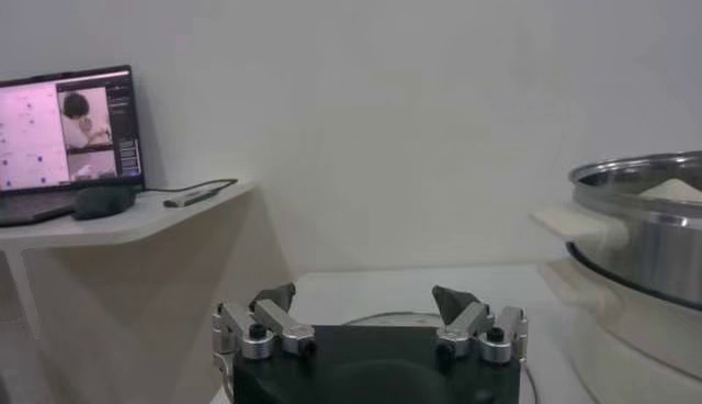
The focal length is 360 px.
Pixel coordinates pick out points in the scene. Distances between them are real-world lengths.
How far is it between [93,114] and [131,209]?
34.3 cm

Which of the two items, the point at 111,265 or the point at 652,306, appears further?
the point at 111,265

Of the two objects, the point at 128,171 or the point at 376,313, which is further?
the point at 128,171

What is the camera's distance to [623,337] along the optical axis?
30.0 centimetres

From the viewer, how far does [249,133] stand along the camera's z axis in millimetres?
730

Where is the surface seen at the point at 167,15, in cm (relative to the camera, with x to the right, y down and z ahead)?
(-37.1, -37.4, 71.4)

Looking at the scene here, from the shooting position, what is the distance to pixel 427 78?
655 mm

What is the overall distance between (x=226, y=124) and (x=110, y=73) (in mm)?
274

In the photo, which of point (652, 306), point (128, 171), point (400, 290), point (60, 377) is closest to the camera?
point (652, 306)

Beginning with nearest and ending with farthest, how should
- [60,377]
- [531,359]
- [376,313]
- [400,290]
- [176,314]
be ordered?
[531,359] < [376,313] < [400,290] < [176,314] < [60,377]

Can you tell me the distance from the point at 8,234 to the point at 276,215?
0.410m

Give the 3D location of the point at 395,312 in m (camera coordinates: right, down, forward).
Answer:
(0.066, 0.168, 0.558)

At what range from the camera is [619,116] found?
61.3 cm

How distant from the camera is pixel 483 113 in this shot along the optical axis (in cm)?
65.0

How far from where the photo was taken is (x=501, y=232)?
2.244ft

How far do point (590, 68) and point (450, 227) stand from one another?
362 mm

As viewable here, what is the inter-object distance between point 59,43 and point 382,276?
2.760 feet

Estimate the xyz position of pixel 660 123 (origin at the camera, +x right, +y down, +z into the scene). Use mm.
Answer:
(520, -135, 602)

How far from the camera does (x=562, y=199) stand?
0.655 m

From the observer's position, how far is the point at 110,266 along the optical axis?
845 mm

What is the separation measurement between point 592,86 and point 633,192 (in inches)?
11.54

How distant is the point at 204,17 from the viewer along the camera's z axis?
0.701m

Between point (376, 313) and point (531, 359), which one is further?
point (376, 313)
